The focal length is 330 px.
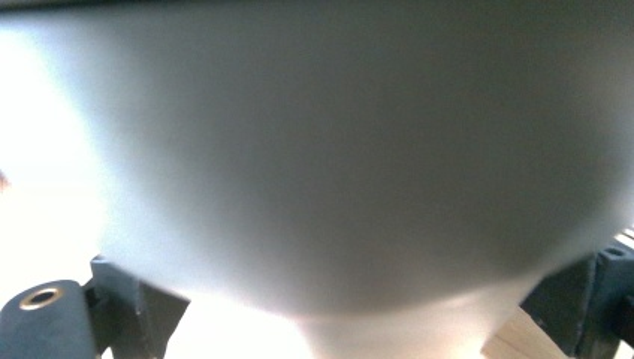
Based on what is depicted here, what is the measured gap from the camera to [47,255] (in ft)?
0.605

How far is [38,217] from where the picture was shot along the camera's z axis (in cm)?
20.7

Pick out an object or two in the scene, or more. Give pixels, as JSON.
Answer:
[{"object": "cup wall", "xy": [359, 165]}]

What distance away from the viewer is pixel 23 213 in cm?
21.1
